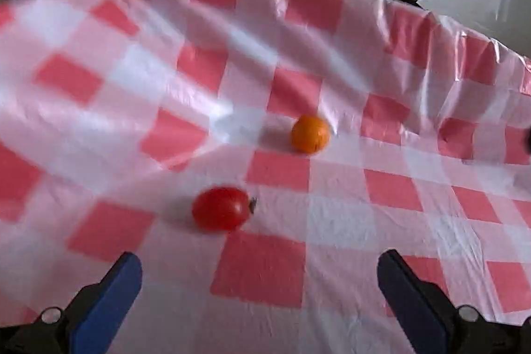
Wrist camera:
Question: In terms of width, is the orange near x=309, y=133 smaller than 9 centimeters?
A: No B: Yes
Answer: B

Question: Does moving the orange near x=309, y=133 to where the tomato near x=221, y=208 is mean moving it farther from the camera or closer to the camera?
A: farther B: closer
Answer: B

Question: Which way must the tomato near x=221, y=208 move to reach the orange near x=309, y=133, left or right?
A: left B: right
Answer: B

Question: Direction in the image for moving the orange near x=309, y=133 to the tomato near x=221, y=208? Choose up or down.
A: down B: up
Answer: A

